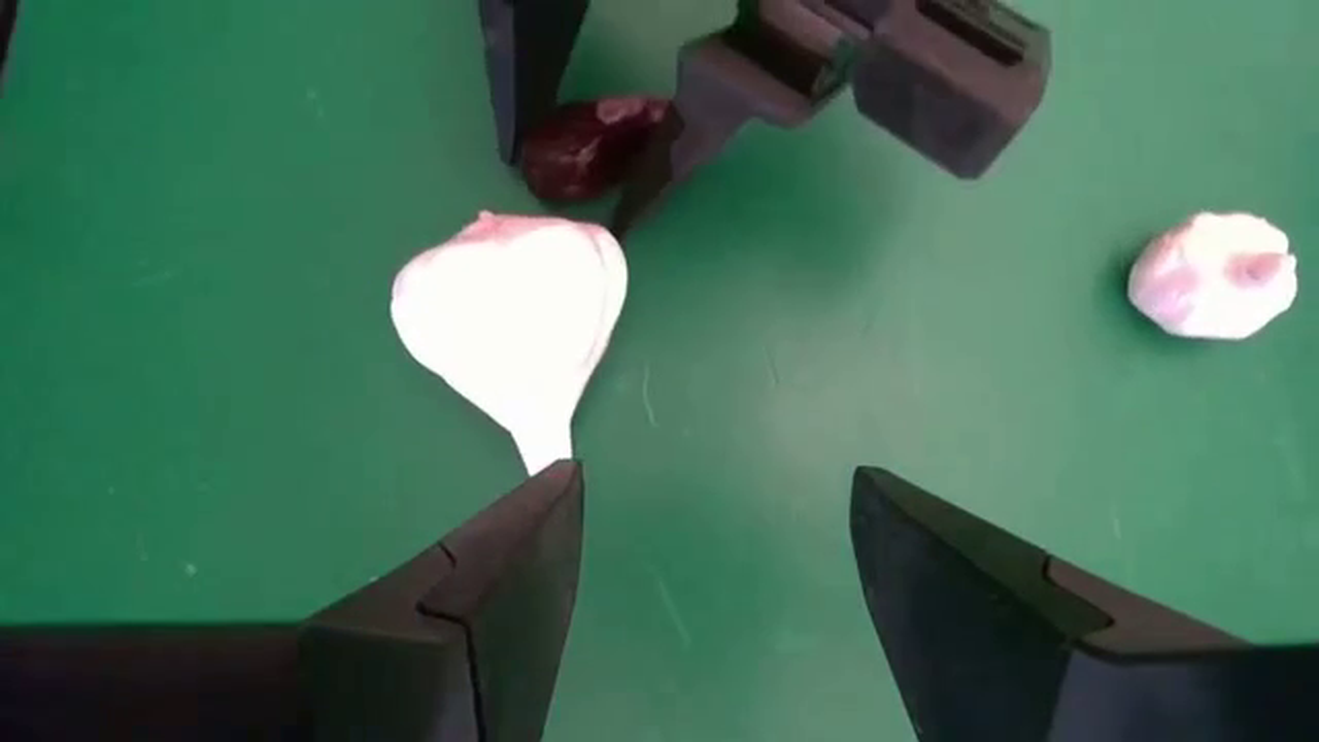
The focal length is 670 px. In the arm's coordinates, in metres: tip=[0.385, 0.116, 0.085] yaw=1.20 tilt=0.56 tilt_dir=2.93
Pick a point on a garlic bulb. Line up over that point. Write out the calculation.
Garlic bulb: at (512, 310)
Spot straight below the gripper: (726, 496)
Offset right in the image ≈ -0.051 m
Offset up in the image ≈ 0.042 m
Image right, in the arm's axes = (cos(yaw), sin(yaw)) = (cos(1.20), sin(1.20)) = (0.362, 0.932)
Image up, in the arm's axes = (-sin(yaw), cos(yaw)) = (-0.932, 0.362)
Move = offset right × image right + offset up × image up = -0.051 × (0.362, 0.932) + 0.042 × (-0.932, 0.362) = (-0.058, -0.032) m
New position = tip + move = (0.385, 0.116) + (-0.058, -0.032) = (0.327, 0.084) m
Length of the move = √((-0.058)² + (-0.032)²) = 0.066 m
Lined up before moving (within 0.02 m)? 0.066 ≥ 0.02, so no
